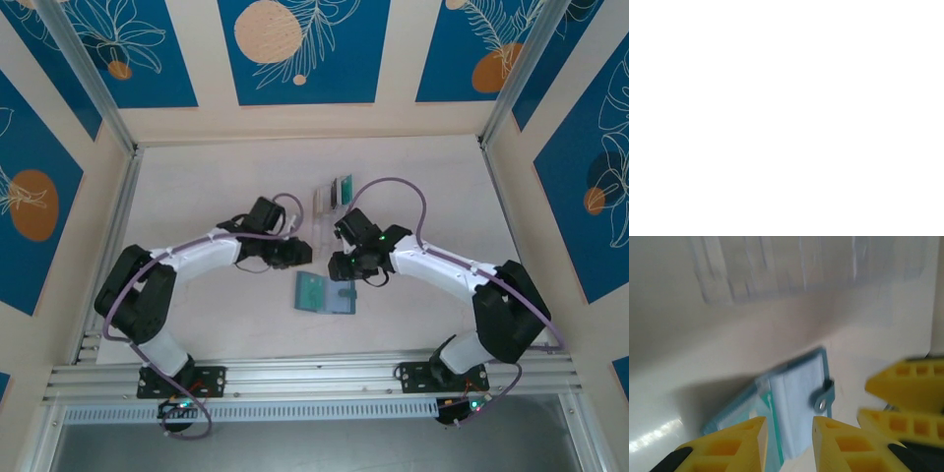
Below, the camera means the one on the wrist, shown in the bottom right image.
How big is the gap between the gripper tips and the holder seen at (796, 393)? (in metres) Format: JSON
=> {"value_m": 0.103}
